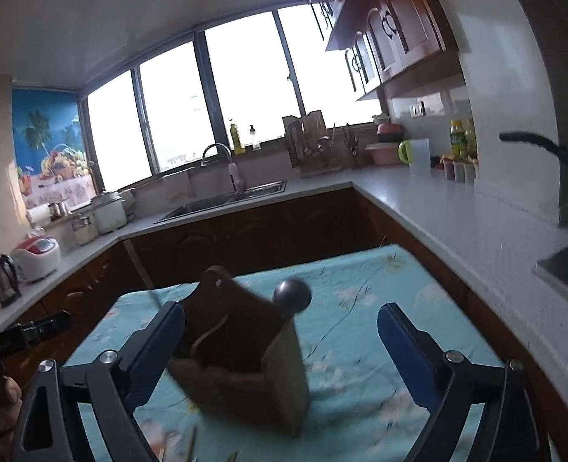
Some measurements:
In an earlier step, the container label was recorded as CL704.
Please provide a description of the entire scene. The scene is a kitchen with a long countertop, a sink beneath bright windows, and wooden cabinets mounted on the wall. In the foreground, a brown container stands on a table with a light blue covering. Dark gripper jaws are visible at the lower left and lower right.
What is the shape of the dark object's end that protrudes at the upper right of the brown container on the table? It is round.
What's the depth to pixel x=316, y=180? Reply in plain English. The depth is 142.9 cm.
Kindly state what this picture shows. The picture shows a kitchen viewed from above a table, with a brown container between two dark gripper jaws.
The point @ x=293, y=294 is how far from the camera? Reply in plain English. 22.0 cm or so.
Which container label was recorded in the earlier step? The recorded container label was CL704.
